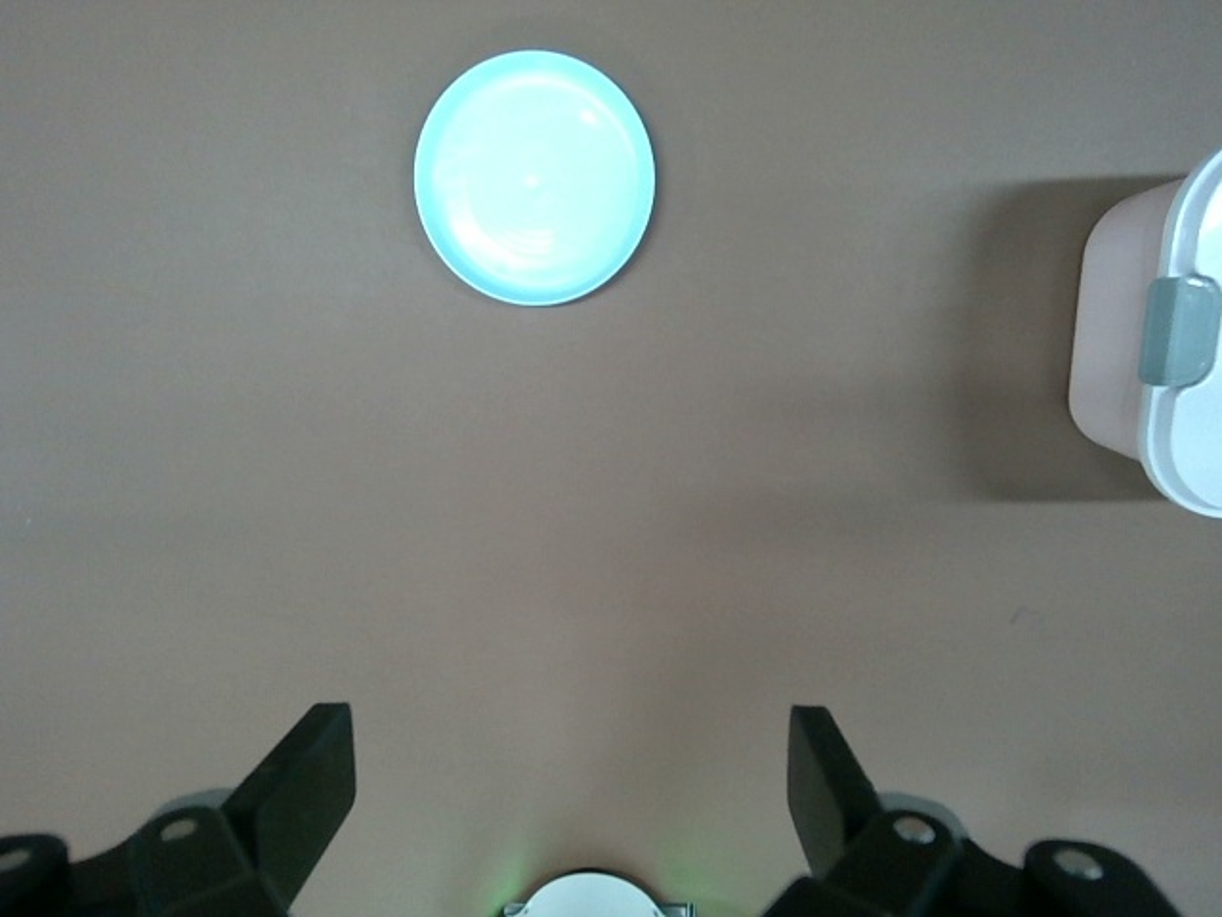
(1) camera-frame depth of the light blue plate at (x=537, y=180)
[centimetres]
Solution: 57.5 centimetres.
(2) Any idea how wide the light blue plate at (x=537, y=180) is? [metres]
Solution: 0.184 metres.
